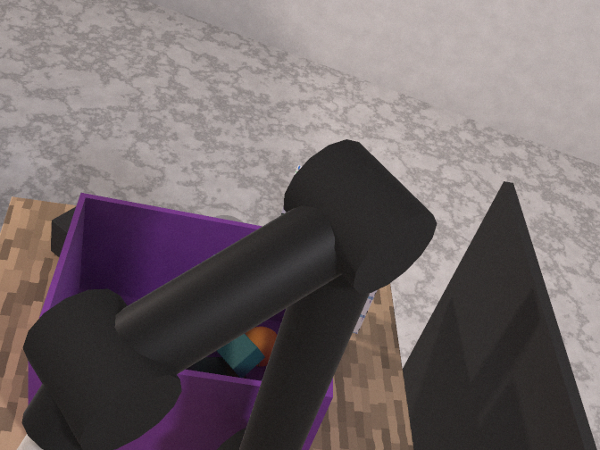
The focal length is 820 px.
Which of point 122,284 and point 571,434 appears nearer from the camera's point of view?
point 571,434

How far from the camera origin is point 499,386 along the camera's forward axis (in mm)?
1454

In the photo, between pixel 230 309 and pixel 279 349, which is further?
pixel 279 349

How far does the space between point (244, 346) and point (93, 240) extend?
0.297m

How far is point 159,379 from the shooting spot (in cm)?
67.5

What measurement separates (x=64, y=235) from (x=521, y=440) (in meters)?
0.837

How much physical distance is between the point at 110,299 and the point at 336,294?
201mm

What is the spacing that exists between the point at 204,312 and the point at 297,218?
11.2 cm

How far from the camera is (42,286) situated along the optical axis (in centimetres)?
140.7

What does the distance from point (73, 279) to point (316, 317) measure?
64.6 centimetres

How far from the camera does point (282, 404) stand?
894mm

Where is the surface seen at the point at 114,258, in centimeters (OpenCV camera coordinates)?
(-30.3, 5.5, 136.2)

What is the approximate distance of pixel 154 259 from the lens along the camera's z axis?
4.463ft

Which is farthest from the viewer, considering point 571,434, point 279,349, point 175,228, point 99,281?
point 99,281

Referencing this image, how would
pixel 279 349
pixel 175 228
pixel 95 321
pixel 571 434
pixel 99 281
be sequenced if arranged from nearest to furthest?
pixel 95 321 < pixel 279 349 < pixel 571 434 < pixel 175 228 < pixel 99 281

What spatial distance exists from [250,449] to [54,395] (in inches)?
14.04

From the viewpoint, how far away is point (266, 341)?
4.414 feet

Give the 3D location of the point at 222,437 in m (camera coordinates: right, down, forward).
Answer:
(-0.111, 0.307, 1.192)

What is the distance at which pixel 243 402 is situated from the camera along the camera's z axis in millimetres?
1127

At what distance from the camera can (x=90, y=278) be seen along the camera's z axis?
139.8 cm

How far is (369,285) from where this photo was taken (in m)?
0.722

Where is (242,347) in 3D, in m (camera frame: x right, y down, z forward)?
(-0.091, 0.194, 1.305)

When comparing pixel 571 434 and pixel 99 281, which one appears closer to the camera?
pixel 571 434
